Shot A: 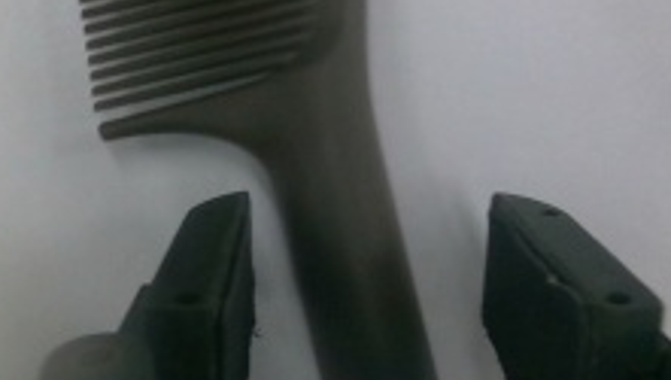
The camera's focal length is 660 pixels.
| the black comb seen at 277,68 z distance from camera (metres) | 0.114 |
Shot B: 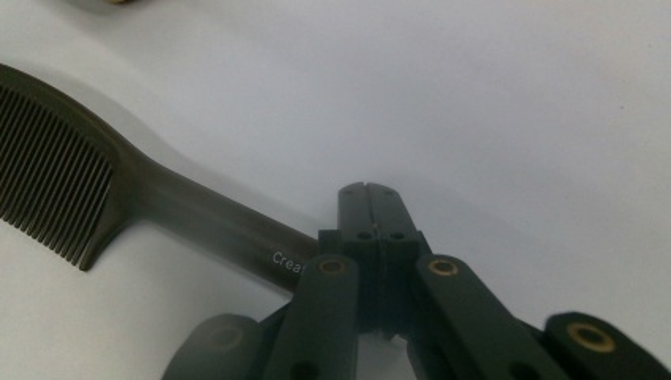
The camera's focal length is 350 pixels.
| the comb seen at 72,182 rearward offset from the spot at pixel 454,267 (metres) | 0.031 |
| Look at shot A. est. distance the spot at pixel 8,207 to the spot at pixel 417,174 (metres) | 0.074 |
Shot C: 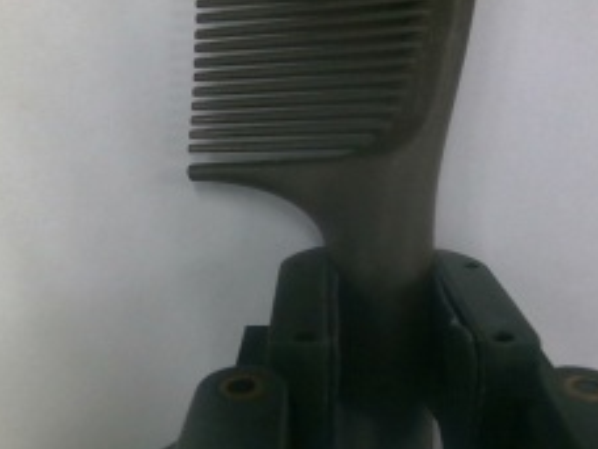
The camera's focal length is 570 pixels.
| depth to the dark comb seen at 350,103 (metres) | 0.084 |
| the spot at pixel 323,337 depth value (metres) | 0.071 |
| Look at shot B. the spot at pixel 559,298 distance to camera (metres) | 0.117 |
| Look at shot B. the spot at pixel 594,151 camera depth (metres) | 0.133 |
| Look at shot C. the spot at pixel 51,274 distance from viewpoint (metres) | 0.116 |
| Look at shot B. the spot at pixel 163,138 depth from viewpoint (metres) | 0.136 |
